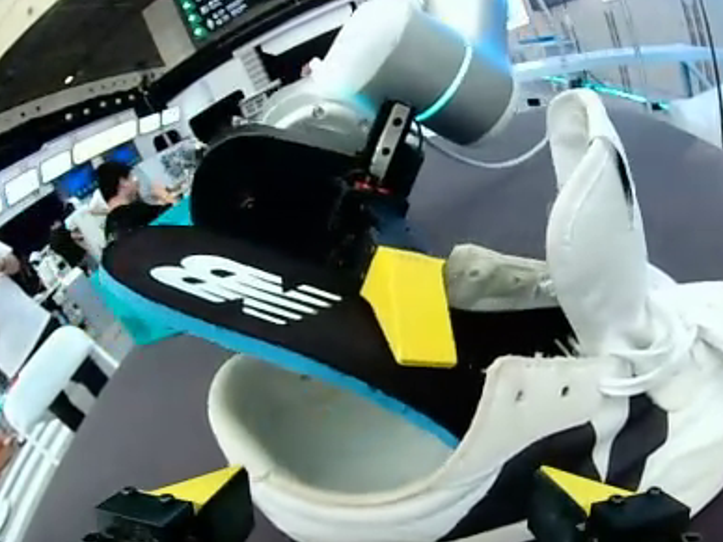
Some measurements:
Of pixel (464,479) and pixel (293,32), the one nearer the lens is pixel (464,479).
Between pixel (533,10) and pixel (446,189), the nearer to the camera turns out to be pixel (446,189).
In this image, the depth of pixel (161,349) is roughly 50cm.
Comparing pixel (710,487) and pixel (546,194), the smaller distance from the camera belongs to pixel (710,487).
